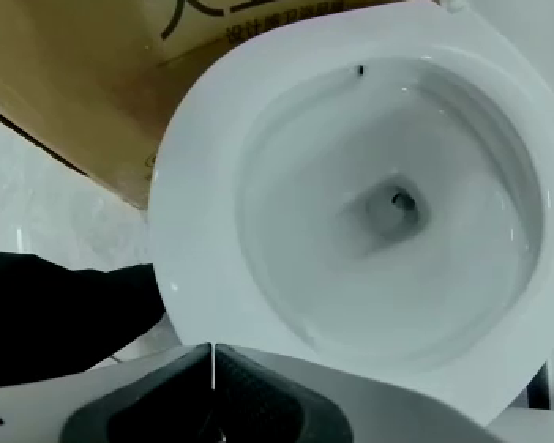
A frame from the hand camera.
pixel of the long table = not visible
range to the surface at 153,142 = 34.8 cm
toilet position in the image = 392,202
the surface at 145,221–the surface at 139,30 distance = 43.1 cm
